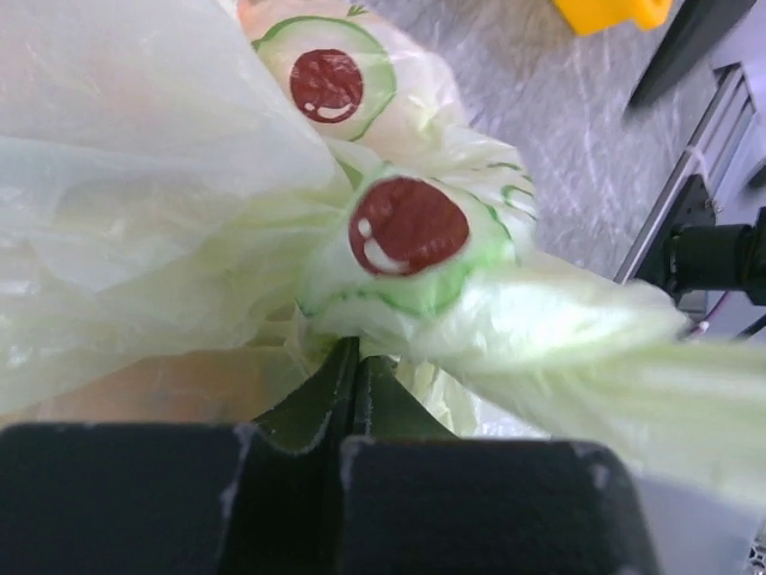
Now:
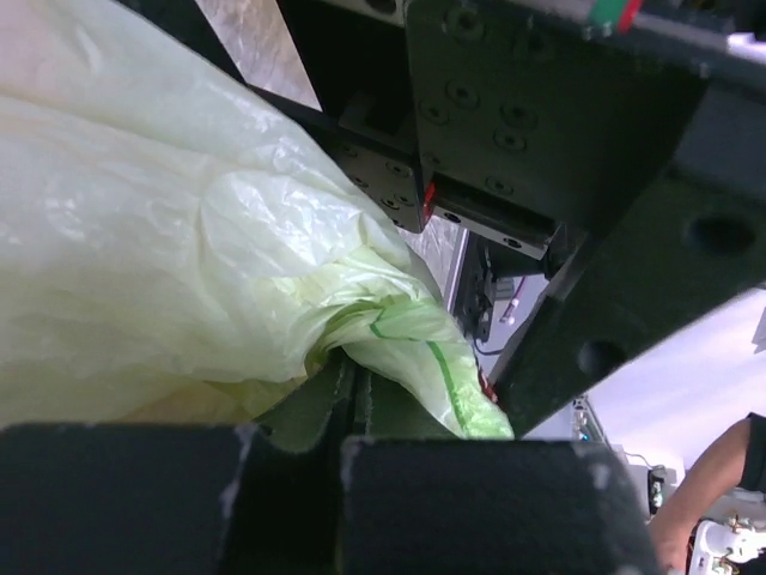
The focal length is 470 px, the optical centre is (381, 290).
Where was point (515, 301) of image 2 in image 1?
[704, 323]
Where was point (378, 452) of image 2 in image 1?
on the gripper
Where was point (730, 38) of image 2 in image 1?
out of view
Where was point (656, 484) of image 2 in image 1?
out of view
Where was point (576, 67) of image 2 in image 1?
out of view
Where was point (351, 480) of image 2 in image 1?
on the gripper
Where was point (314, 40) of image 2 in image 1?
out of view
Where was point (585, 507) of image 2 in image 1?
on the gripper
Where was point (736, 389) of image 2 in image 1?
out of view
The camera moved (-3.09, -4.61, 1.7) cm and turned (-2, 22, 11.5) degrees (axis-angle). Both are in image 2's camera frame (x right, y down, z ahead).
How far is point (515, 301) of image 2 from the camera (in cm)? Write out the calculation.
Same point in image 1: (704, 323)
Lens distortion: small
With the camera's turn undone = (704, 323) rotated by (2, -22, -11.5) degrees = (485, 264)
Shift in y = 264 - 301 = -37 px
Pixels from centre = 264 - 290 = -26 px
Depth = (focal length · move down - pixels from centre · move ahead) / shift = (470 · (-4.61) - (-26) · 1.7) / (-37) = (-2166.7 - (-44.2)) / (-37) = -2122.5 / (-37) = 57.4 cm
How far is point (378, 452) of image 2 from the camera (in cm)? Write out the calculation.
Same point in image 1: it moves with the camera, so can't triangulate
Depth ≈ 3.3 cm
